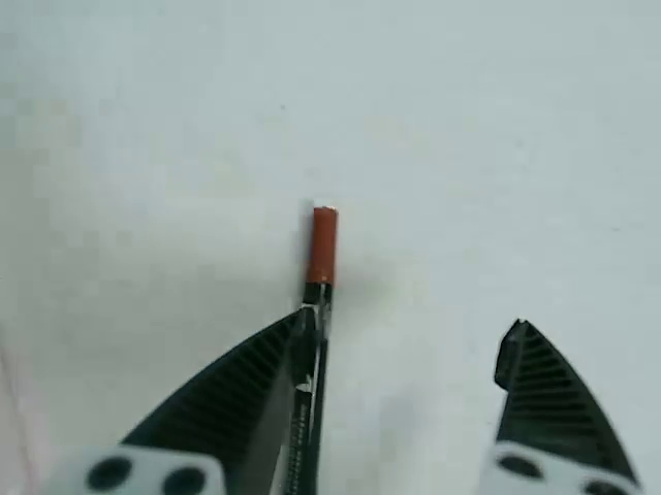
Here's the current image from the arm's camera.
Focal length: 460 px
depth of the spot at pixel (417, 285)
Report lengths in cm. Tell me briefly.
The depth is 18.3 cm.
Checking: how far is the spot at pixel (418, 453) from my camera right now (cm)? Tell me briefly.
That's 18.1 cm.
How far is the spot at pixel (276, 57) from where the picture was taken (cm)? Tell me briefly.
17.9 cm or so.
